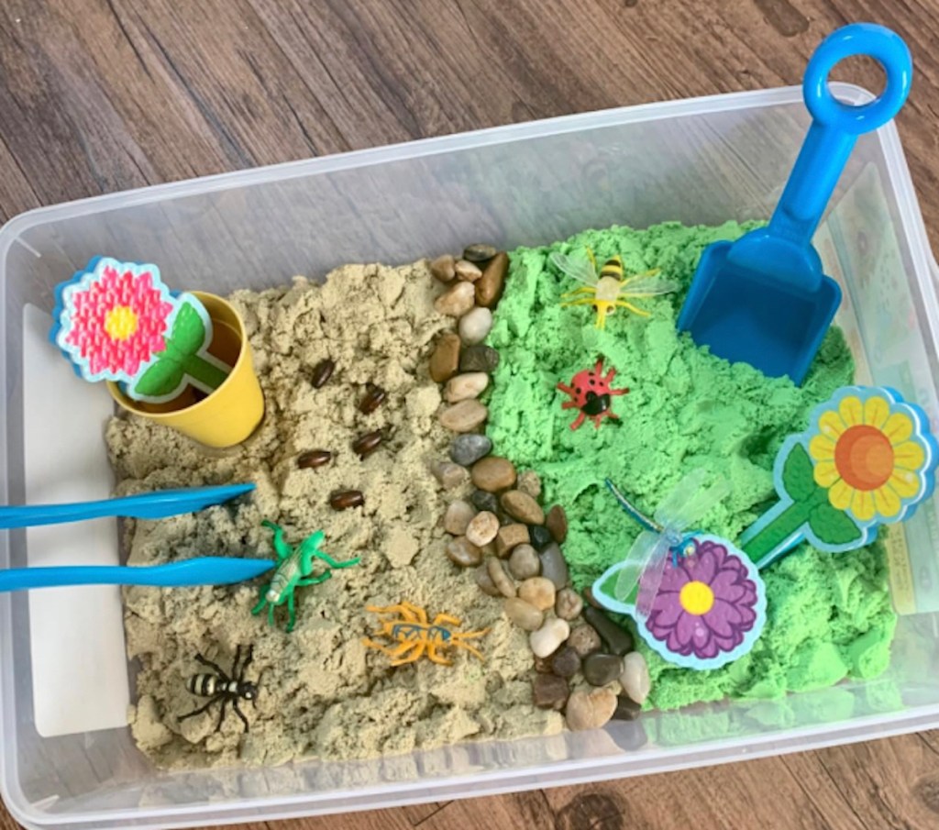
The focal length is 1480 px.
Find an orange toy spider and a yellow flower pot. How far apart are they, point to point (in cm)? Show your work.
Orange toy spider: at (420, 635), depth ≈ 61.9 cm
Yellow flower pot: at (226, 400), depth ≈ 61.7 cm
Offset across the image ≈ 12.7 cm
Depth offset = 61.9 - 61.7 = 0.2 cm
Total distance = √(offset across the image² + depth offset²) = √(12.7² + 0.2²) = 12.7 cm
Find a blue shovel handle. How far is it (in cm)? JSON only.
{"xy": [838, 123], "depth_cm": 56.8}
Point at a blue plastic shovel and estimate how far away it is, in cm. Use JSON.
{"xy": [782, 258], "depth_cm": 62.8}
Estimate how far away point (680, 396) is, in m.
0.646
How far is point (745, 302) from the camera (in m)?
0.651
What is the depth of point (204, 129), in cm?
71.3
